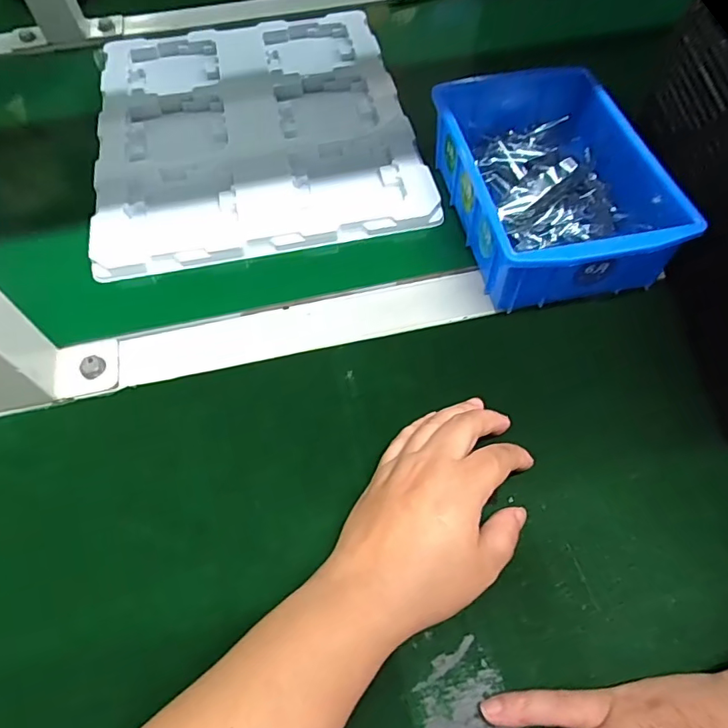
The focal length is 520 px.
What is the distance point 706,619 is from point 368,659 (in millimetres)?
188

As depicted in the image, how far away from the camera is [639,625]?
278mm

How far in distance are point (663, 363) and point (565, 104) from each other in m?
0.229

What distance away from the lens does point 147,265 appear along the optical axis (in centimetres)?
40.2

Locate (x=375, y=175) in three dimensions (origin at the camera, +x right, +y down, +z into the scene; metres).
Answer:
(0.010, -0.164, 0.457)

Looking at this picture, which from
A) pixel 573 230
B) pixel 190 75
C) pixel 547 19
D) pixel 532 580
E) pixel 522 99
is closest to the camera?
pixel 532 580

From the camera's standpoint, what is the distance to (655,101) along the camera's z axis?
419 mm

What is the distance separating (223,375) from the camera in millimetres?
361

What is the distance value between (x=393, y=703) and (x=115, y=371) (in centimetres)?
26.7

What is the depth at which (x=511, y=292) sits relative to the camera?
0.356m

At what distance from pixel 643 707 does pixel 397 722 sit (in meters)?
0.114

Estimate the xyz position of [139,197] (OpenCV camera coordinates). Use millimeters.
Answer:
(-191, -142, 444)

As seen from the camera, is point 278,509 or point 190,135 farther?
point 190,135

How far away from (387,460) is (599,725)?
0.156 m

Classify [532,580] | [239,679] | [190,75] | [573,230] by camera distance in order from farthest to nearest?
[190,75]
[573,230]
[532,580]
[239,679]

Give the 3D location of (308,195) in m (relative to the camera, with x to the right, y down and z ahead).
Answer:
(-0.046, -0.140, 0.436)

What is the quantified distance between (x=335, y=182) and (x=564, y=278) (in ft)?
0.706

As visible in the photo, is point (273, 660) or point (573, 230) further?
point (573, 230)

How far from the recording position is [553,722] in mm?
243

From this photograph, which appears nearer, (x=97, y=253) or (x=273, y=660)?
(x=273, y=660)

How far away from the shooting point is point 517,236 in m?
0.390

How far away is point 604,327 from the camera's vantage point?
389 millimetres

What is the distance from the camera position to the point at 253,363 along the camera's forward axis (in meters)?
0.367
